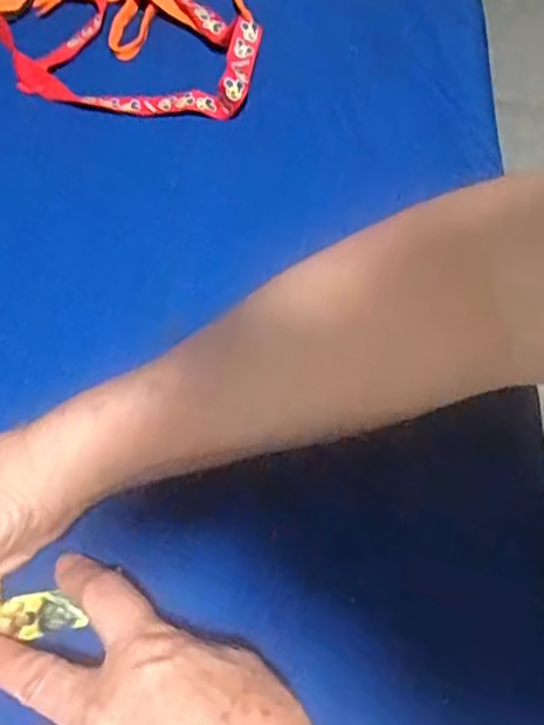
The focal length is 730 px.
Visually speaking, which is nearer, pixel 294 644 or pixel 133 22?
pixel 294 644

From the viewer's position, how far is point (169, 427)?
1.078 ft

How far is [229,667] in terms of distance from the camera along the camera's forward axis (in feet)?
0.963

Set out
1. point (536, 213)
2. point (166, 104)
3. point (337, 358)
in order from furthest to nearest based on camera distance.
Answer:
point (166, 104) > point (337, 358) > point (536, 213)

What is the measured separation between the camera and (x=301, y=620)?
1.194 feet

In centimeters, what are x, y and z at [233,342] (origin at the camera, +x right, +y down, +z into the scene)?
(-1.6, -1.0, 31.7)

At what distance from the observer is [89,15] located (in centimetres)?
59.1

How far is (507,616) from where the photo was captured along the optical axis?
1.234 ft

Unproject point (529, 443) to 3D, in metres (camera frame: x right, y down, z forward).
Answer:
(0.150, 0.046, 0.421)

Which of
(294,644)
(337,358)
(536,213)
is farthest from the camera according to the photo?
(294,644)

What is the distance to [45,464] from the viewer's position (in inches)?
12.79

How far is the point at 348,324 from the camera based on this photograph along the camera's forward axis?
305 millimetres

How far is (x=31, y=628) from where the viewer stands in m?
0.367

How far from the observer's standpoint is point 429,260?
28.0cm

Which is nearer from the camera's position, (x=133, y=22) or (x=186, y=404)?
(x=186, y=404)

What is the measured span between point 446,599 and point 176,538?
0.141 meters

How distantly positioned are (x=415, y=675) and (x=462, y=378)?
14.5cm

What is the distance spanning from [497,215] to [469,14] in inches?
14.78

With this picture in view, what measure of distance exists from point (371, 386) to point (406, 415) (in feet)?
0.097

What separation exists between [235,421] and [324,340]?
2.21 inches

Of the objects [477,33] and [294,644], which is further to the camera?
[477,33]

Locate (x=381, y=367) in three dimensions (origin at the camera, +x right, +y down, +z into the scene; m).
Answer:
(0.048, 0.002, 0.313)

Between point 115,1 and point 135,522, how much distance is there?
1.464 ft
